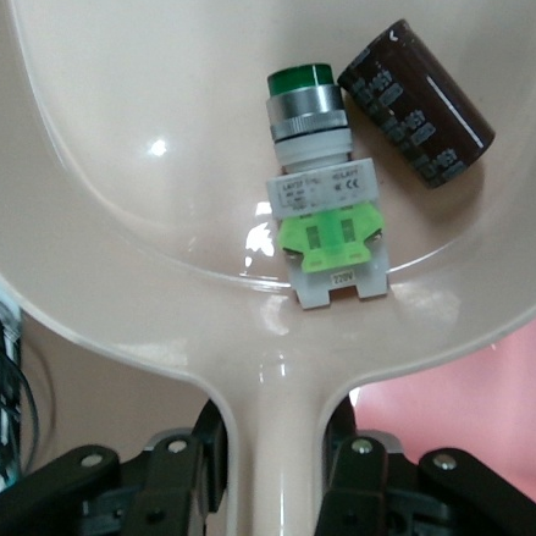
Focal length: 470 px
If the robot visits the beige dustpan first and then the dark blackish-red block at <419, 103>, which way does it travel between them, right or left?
right
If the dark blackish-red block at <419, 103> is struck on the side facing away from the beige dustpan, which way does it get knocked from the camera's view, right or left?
left
